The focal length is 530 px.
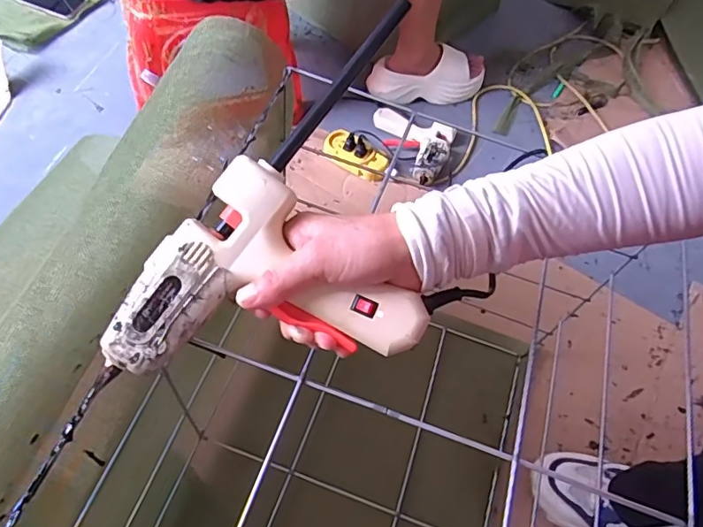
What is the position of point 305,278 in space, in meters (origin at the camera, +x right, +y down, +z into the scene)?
(-0.027, 0.009, 0.318)

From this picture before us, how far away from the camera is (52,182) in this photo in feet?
2.43

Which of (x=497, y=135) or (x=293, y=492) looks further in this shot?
(x=497, y=135)

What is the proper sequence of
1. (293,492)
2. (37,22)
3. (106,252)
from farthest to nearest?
(37,22) > (293,492) > (106,252)

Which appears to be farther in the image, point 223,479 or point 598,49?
point 598,49

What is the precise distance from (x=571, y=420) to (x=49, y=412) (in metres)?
0.68

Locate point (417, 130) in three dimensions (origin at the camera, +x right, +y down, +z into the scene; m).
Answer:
(0.127, -0.255, 1.006)

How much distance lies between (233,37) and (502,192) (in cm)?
33.2

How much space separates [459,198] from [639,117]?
3.329 ft

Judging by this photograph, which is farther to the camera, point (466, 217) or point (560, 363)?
point (560, 363)

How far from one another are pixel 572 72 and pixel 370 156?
0.54m

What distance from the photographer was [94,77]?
3.578ft

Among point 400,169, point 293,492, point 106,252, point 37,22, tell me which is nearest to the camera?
point 106,252

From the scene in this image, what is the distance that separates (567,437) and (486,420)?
0.11 m

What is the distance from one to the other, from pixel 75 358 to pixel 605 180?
358 millimetres

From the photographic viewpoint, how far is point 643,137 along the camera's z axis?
13.16 inches

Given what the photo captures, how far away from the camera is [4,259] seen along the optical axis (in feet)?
2.12

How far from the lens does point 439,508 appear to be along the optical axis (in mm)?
710

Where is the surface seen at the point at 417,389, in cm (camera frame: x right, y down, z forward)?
(9.6, 18.2, 77.9)

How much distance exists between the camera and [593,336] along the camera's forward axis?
0.85 meters

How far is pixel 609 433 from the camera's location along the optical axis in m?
0.77

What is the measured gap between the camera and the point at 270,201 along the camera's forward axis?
33.6cm

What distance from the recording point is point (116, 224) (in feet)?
1.30
